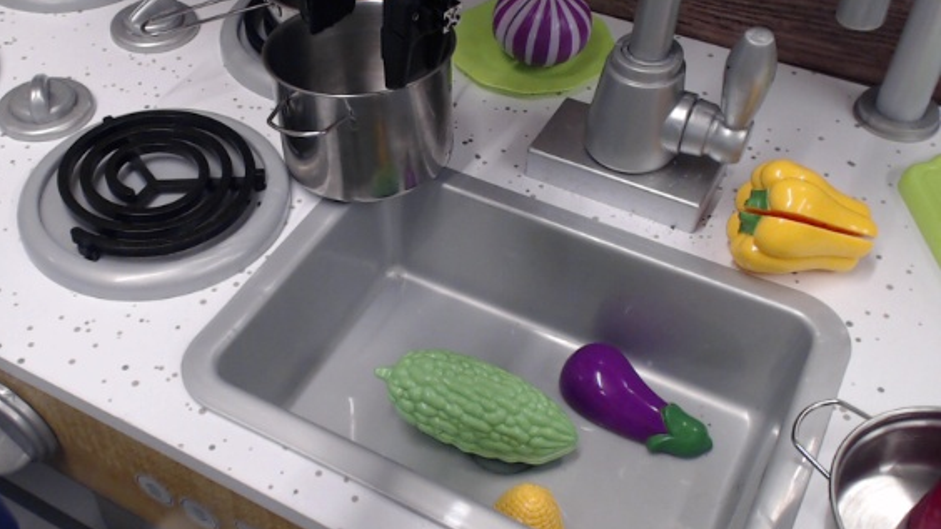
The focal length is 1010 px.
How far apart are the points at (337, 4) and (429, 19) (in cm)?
7.7
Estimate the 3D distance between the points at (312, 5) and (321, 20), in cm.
1.1
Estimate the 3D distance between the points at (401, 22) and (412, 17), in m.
0.007
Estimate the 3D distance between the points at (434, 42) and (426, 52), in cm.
0.6
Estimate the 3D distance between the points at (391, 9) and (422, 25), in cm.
1.4
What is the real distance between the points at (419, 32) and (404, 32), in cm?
0.6
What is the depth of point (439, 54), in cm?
43.7
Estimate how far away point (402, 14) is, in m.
0.400
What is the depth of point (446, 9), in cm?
39.8
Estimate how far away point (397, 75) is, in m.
0.429
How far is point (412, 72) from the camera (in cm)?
43.7
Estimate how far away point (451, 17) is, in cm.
40.2
